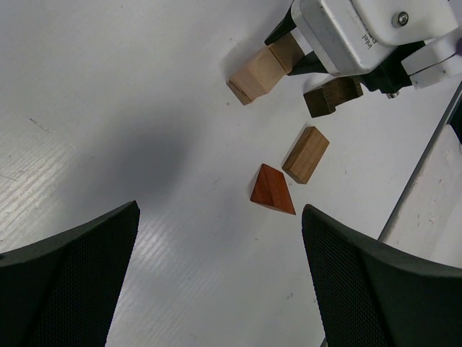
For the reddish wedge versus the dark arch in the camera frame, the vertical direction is down.
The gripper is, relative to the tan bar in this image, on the left.
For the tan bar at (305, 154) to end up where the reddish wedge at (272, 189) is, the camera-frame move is 4.1 centimeters to the left, 3.7 centimeters down and 3.4 centimeters back.
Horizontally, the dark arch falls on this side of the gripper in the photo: right
